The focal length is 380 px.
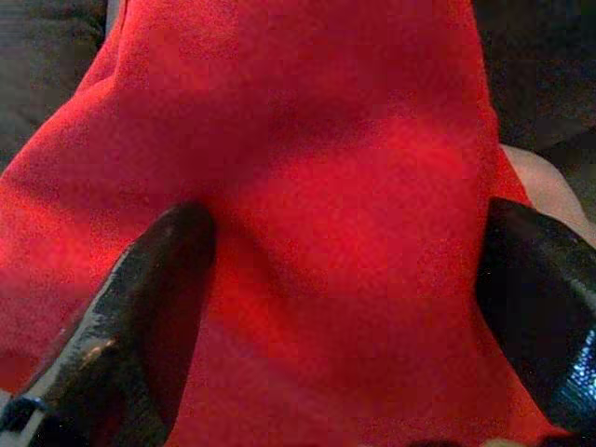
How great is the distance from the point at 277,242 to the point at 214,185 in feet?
0.071

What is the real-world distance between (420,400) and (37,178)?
0.118 meters

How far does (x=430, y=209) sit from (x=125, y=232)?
7.9 cm

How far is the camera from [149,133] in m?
0.087

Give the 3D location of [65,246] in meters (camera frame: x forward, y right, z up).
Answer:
(0.103, -0.065, -0.009)

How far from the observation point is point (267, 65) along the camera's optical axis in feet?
0.255

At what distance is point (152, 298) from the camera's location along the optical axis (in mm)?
63

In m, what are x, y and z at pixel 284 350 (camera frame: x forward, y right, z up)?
(0.093, -0.003, -0.034)

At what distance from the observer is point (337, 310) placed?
8.5cm

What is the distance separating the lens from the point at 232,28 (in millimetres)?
75

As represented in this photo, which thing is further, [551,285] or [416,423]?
[416,423]

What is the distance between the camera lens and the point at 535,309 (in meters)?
0.071

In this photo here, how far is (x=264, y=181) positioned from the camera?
90mm

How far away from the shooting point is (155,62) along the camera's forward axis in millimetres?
81

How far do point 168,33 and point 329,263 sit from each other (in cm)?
6.1

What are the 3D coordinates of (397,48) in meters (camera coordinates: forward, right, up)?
(0.073, 0.020, 0.033)

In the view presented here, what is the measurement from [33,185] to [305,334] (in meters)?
0.087

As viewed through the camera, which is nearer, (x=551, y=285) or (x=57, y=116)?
(x=551, y=285)

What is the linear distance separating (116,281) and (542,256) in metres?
0.079

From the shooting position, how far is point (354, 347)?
87 millimetres
